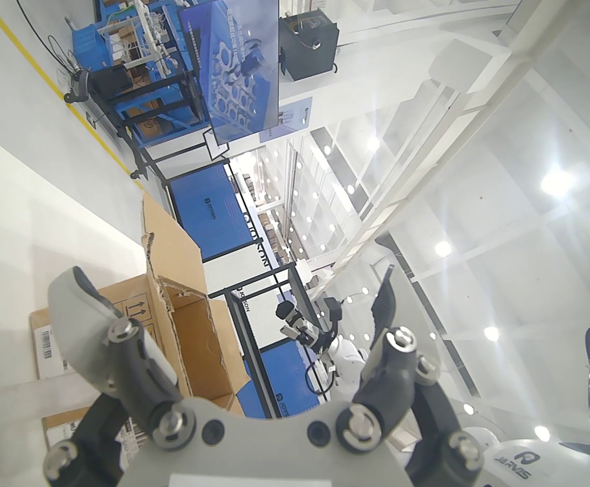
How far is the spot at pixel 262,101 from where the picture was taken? The depth is 294.3 centimeters.
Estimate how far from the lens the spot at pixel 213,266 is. I'd estimate 341.3 centimeters.
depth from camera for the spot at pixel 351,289 Estimated at 664.4 centimeters.
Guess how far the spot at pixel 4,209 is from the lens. The depth is 27.1 centimeters.
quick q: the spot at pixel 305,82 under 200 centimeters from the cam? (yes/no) no
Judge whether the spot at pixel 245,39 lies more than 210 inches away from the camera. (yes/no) no
